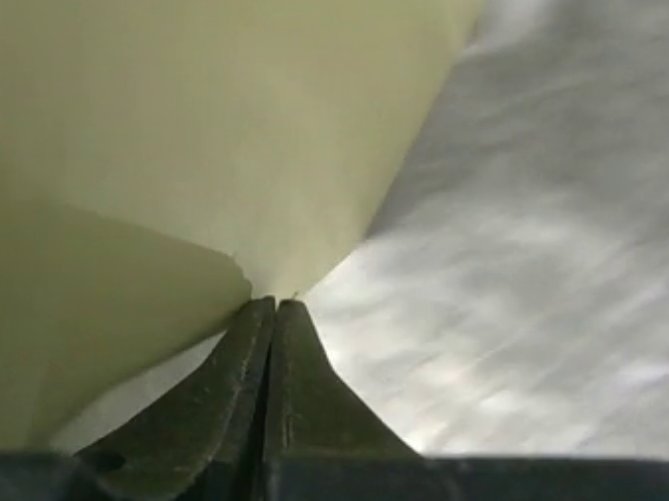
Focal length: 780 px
Query: If I'm looking through this camera, how far away is the spot at pixel (594, 228)? No need to be exact.
Result: Approx. 21cm.
Query: Pick the nearer of the spot at pixel (505, 115) and the spot at pixel (323, 331).
Result: The spot at pixel (505, 115).
Query: How far off is the spot at pixel (573, 179) from whoever took this picture? No need to be exact.
Result: Approx. 21cm.
Query: What's the 3D distance the spot at pixel (323, 331) to the spot at pixel (594, 228)? No need to be exact.
Result: Approx. 9cm.
Query: How much distance separates the camera from the spot at pixel (472, 335)? No need to be exact.
Result: Approx. 23cm.
Query: So how far away from us is the spot at pixel (388, 216) in this picture? No need to be exact.
Result: Approx. 23cm.
Query: Estimate how far the spot at pixel (573, 179) lies from the spot at pixel (472, 335) in the physical scene. No need to be exact.
Result: Approx. 5cm.
